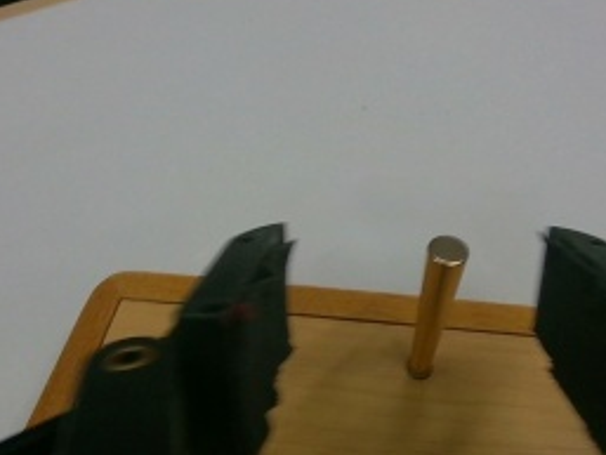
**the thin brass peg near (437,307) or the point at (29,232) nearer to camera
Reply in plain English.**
The nearer to the camera, of the thin brass peg near (437,307) and the point at (29,232), is the thin brass peg near (437,307).

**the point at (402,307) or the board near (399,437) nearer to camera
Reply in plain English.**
The nearer to the camera, of the point at (402,307) and the board near (399,437), is the board near (399,437).

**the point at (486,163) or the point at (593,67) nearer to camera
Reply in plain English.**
The nearer to the camera, of the point at (486,163) and the point at (593,67), is the point at (486,163).

